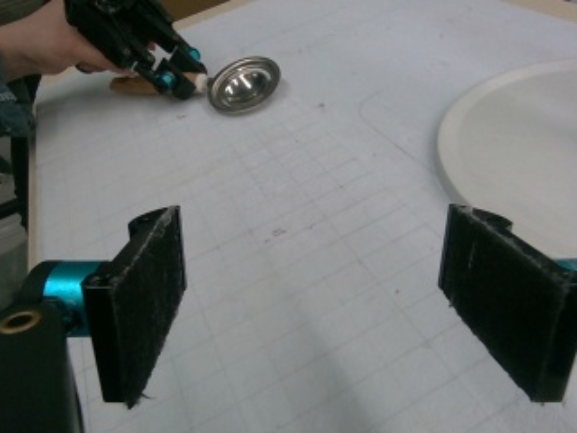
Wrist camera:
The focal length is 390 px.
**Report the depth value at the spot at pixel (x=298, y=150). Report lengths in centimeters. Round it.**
31

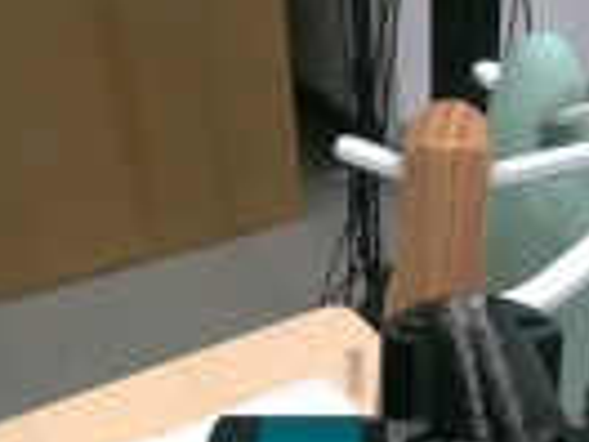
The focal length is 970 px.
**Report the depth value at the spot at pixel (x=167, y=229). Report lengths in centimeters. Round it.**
217

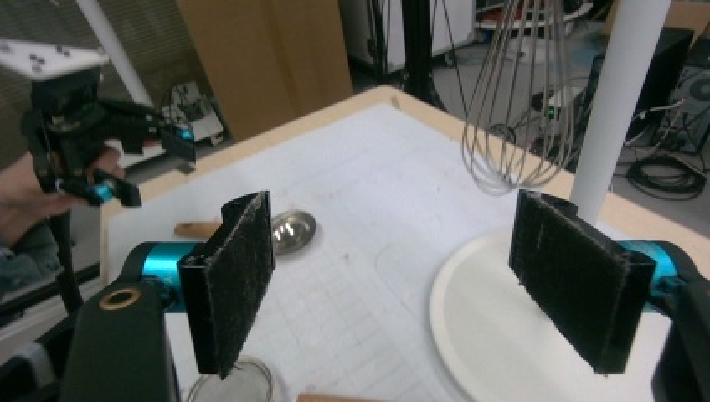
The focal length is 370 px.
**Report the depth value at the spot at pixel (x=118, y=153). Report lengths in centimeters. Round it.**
37

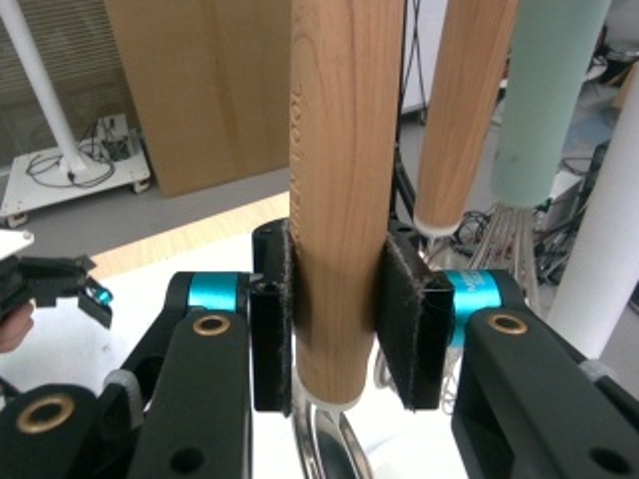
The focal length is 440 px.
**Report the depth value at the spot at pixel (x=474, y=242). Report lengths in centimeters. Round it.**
158

